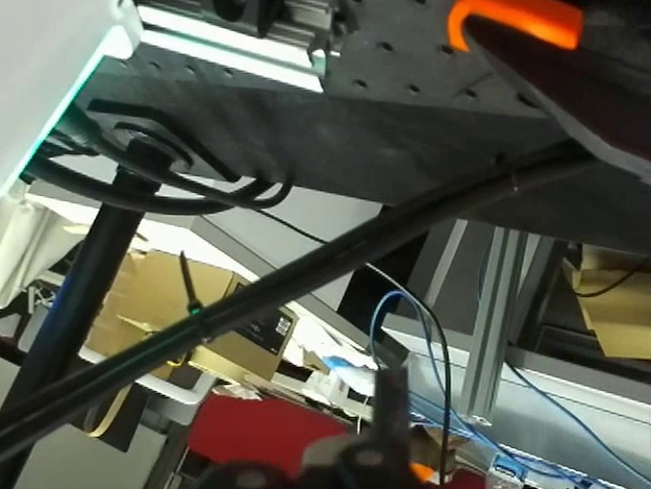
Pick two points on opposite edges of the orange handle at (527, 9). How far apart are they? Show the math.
Real size ≈ 3.7 cm
Endpoints: (450, 11), (580, 9)
Size in pixels = √((580 − 450)² + (11 − 9)²) = 130 px
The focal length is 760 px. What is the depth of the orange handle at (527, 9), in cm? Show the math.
Distance from the camera = focal length × real size ÷ size in pixels = 760 × 3.7 ÷ 130 = 21.6 cm
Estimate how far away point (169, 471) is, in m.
3.328
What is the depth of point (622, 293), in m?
1.733
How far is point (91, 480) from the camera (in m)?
3.349
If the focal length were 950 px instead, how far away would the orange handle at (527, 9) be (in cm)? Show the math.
Distance from the camera = focal length × real size ÷ size in pixels = 950 × 3.7 ÷ 130 = 27.0 cm
